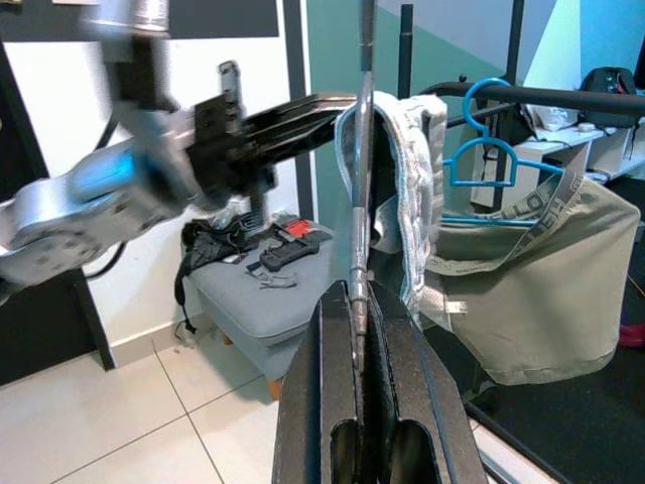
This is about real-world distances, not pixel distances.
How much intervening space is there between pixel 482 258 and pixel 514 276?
0.043 metres

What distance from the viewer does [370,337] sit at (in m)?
0.080

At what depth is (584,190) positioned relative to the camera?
1.483ft

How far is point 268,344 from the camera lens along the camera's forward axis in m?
0.982

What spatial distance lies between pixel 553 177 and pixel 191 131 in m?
0.419

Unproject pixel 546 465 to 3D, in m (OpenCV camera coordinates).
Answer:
(0.521, 0.527, 0.938)

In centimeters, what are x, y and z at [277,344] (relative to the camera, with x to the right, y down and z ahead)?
(-10.7, 26.2, 99.9)

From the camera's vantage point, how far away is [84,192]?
0.256 m

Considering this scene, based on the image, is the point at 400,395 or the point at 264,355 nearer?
the point at 400,395

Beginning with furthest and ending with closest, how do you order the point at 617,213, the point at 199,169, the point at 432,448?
the point at 617,213, the point at 199,169, the point at 432,448

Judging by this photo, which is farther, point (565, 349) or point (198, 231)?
point (198, 231)

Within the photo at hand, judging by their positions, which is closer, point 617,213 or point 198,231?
point 617,213

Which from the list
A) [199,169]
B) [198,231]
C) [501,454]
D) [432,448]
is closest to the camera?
[432,448]

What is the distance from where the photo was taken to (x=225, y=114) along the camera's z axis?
0.237 metres

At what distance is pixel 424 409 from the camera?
6.5 cm

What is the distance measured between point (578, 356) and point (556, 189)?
7.63 inches

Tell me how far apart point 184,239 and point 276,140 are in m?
1.243

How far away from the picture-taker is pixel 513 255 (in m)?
0.487

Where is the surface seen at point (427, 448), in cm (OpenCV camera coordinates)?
(1.6, 3.2, 6.2)

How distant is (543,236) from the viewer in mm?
470

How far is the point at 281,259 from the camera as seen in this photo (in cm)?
120.6

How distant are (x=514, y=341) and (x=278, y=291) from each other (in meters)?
0.712
